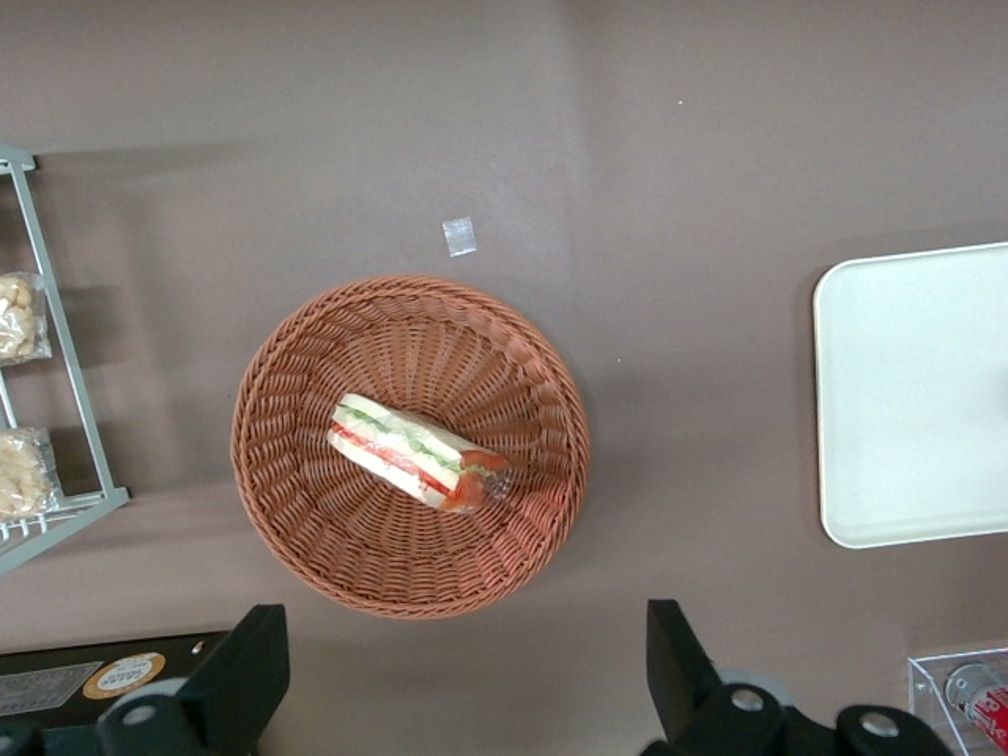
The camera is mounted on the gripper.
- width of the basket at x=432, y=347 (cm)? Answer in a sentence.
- It's about 29.5 centimetres across.
